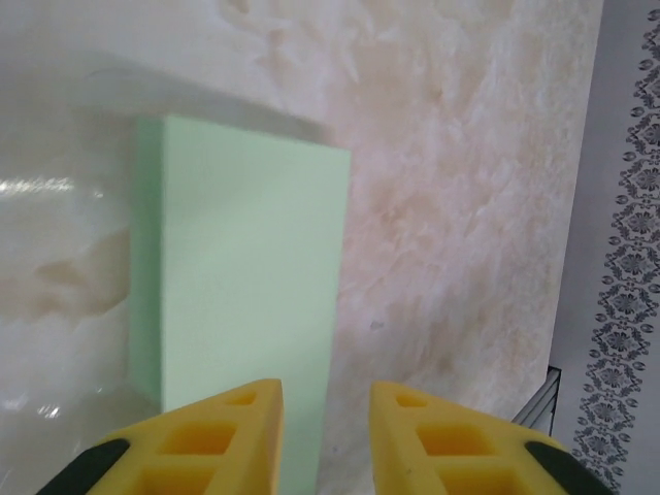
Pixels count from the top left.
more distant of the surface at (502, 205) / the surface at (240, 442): the surface at (502, 205)
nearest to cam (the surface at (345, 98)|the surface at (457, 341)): the surface at (345, 98)
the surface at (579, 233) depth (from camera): 60.5 cm
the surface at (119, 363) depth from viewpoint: 14.2 cm
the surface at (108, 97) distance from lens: 12.4 cm
